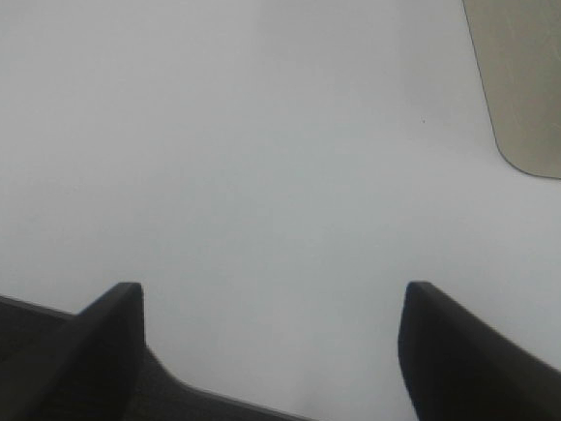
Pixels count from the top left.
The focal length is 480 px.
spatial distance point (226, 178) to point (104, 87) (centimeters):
15
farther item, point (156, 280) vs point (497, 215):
point (497, 215)
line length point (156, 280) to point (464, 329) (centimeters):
28
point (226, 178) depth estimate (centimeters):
39
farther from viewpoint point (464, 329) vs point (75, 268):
point (75, 268)
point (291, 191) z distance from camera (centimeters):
39
